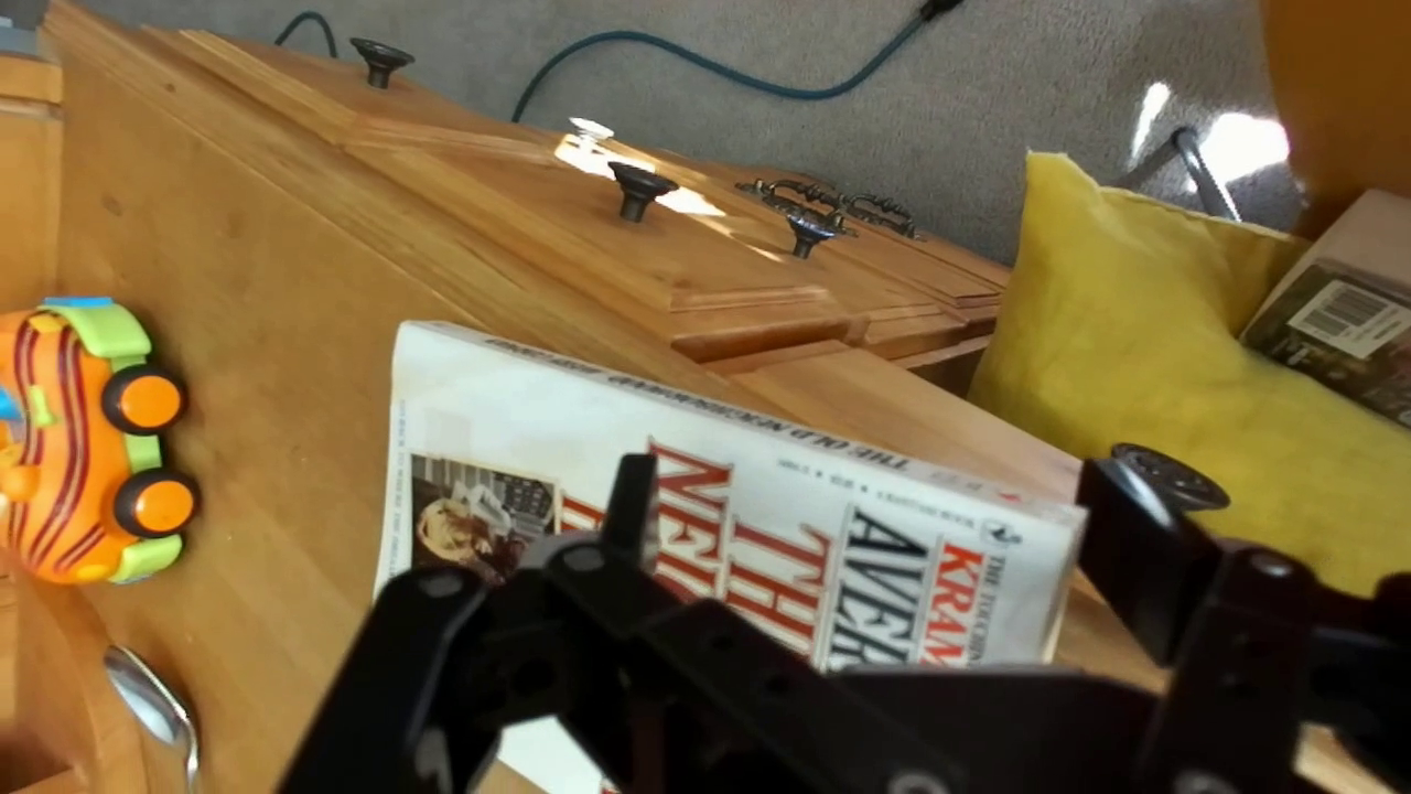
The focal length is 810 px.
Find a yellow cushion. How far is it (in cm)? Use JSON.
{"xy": [1102, 308], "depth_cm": 37.4}
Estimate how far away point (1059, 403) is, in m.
0.377
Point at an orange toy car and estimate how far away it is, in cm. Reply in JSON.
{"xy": [77, 452], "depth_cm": 32.2}
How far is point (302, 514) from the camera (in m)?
0.303
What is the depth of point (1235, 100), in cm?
73.7
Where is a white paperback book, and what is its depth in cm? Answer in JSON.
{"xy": [517, 408], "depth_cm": 19.9}
